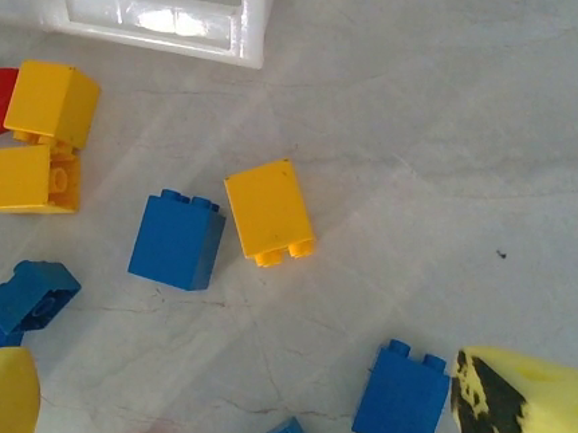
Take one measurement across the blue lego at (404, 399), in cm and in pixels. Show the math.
Actual span ≈ 3.2 cm
Endpoints: (367, 386), (441, 413)
Span in pixels = √((441 − 367)² + (413 − 386)²) = 79 px
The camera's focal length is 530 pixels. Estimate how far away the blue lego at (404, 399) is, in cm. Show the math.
Depth = focal length × actual span ÷ span in pixels = 530 × 3.2 ÷ 79 = 21.5 cm
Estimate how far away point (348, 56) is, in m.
0.28
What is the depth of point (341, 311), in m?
0.25
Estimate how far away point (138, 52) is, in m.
0.30
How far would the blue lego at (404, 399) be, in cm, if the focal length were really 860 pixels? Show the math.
Depth = focal length × actual span ÷ span in pixels = 860 × 3.2 ÷ 79 = 34.8 cm
